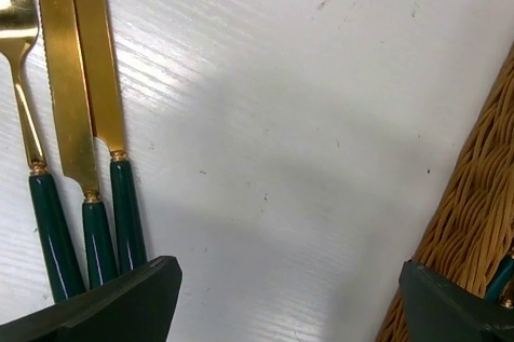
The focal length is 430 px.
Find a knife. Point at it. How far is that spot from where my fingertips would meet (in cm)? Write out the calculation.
Where the fingertips would meet: pixel (286, 268), depth ≈ 14.9 cm
Knife: pixel (67, 82), depth ≈ 18.9 cm
Ahead = object depth - fingertip depth = 18.9 - 14.9 = 4.0 cm
Right of the fingertips ≈ -10.0 cm
Down from the fingertips ≈ -7.9 cm
Total distance = √(ahead² + right² + down²) = √(4.0² + (-10.0)² + (-7.9)²) = 13.4 cm
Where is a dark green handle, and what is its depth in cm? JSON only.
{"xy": [67, 284], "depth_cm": 20.2}
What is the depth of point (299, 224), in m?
0.23
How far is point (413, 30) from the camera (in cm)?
22.4
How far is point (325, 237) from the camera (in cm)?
24.0
